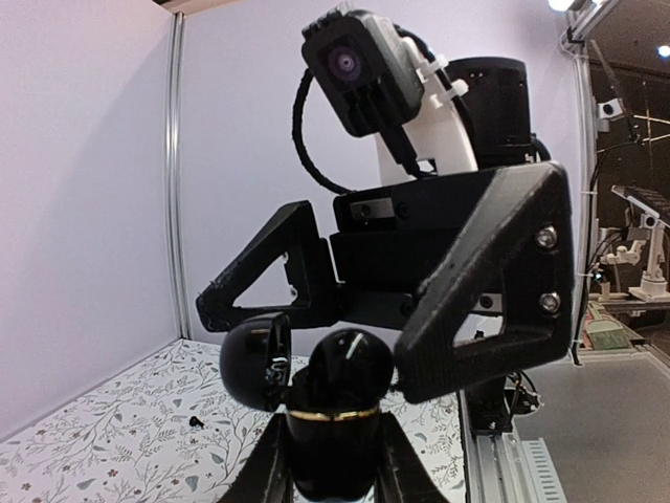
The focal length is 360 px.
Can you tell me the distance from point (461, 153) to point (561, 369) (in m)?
0.73

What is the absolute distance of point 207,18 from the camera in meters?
0.82

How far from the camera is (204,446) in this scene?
466 mm

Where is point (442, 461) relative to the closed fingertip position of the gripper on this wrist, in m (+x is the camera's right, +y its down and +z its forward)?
(0.156, 0.252, 0.333)

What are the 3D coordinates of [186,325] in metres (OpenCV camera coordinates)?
(-0.416, 0.226, 0.953)

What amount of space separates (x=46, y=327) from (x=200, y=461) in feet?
1.30

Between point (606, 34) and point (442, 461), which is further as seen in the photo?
point (606, 34)

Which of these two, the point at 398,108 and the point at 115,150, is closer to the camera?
the point at 398,108

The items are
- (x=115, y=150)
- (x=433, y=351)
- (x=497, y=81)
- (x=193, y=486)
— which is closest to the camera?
(x=433, y=351)

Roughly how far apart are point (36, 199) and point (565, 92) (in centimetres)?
110.8

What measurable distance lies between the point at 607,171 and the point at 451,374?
80.5 centimetres

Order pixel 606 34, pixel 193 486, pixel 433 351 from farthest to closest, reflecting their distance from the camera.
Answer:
pixel 606 34, pixel 193 486, pixel 433 351

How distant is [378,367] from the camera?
0.07m

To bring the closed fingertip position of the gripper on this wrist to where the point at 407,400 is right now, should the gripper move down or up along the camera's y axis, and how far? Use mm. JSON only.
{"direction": "up", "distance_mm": 20}

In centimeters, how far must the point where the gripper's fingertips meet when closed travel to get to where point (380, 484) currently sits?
2.9

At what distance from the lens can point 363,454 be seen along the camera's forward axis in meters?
0.07

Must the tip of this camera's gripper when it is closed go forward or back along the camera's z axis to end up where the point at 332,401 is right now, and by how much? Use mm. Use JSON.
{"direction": "back", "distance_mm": 26}

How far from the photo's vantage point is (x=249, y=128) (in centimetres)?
83.2

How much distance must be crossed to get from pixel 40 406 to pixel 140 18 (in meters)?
0.92

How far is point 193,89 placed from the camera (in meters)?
0.86

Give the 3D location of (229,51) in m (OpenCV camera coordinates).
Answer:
(-0.267, -0.509, 0.815)

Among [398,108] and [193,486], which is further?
[193,486]

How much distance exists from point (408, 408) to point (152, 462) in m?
0.43

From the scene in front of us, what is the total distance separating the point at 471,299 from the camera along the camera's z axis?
0.08 m

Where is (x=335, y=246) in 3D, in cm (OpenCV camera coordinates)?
(0.2, 0.0, 18.8)

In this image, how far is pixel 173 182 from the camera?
893mm

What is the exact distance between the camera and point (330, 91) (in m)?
0.14
